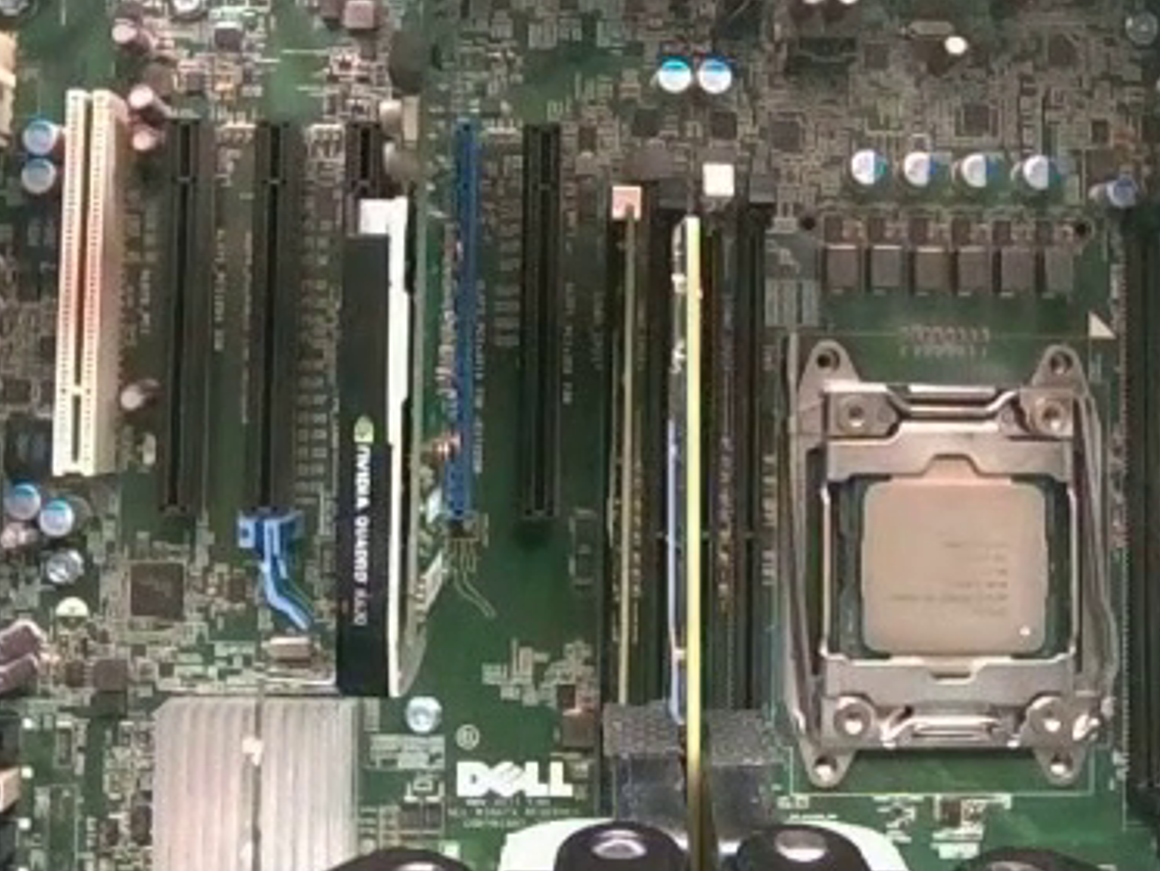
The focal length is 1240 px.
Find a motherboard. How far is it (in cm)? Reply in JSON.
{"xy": [527, 374], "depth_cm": 28.4}
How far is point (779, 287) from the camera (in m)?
0.29
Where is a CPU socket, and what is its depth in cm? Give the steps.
Location: (946, 623)
Opposite edges: (948, 387), (948, 748)
Apparent size = 748 − 387 = 361 px
Physical size ≈ 8.3 cm
Depth = focal length × physical size ÷ apparent size = 1240 × 8.3 ÷ 361 = 28.5 cm
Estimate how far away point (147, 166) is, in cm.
28.6
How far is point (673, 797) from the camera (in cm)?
13.7
